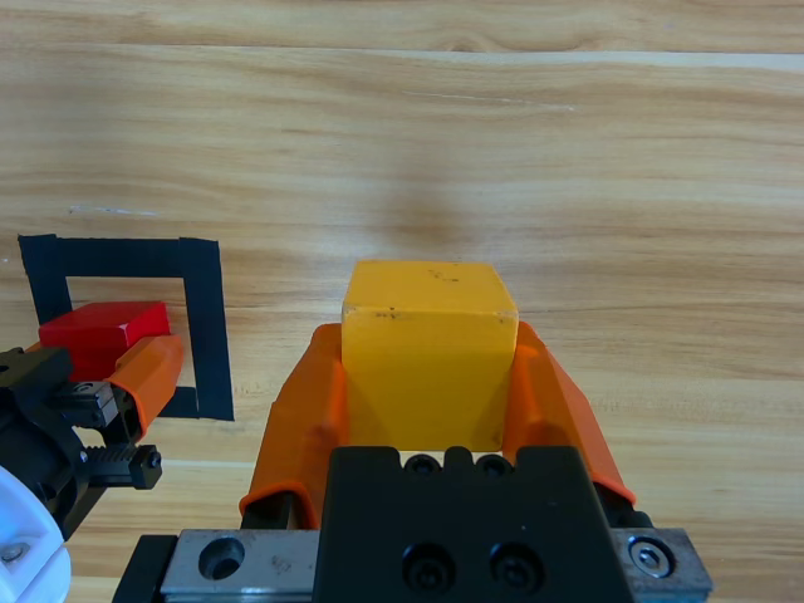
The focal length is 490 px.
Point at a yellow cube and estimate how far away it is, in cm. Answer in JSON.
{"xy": [429, 325], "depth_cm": 11.4}
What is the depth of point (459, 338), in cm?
11.5
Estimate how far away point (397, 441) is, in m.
0.13
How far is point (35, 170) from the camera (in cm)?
23.5
